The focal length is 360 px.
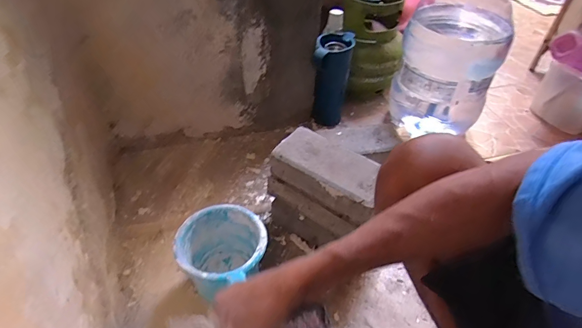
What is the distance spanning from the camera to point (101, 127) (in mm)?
814

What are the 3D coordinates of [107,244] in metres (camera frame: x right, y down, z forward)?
(-0.354, 0.156, 0.718)

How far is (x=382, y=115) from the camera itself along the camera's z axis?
110.0 centimetres

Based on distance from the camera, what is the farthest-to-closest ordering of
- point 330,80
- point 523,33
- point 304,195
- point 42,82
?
point 523,33, point 330,80, point 304,195, point 42,82

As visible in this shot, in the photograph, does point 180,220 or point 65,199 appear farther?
point 180,220

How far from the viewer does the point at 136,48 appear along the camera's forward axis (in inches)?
29.79

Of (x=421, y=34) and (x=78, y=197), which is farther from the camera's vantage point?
(x=421, y=34)

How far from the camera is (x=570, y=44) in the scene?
2.973 feet

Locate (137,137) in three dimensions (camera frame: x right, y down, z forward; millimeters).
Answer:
(-371, -63, 896)

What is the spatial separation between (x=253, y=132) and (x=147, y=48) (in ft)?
1.07

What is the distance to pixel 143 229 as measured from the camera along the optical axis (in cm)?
74.6

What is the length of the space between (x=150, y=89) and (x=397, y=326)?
0.70 m

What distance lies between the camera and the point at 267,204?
0.80 metres

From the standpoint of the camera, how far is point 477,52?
2.746 ft

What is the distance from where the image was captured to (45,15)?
658 millimetres

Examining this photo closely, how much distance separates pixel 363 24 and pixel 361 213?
0.66 metres

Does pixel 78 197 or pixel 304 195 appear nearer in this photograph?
pixel 78 197

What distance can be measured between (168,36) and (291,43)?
10.79 inches

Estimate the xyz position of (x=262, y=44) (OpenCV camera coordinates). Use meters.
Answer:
(-0.064, -0.268, 0.825)

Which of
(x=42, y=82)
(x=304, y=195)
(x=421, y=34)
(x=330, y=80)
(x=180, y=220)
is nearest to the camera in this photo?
(x=42, y=82)

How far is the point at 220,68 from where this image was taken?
83.7 centimetres

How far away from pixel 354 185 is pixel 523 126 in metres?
0.72

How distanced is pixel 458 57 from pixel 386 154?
0.30 metres
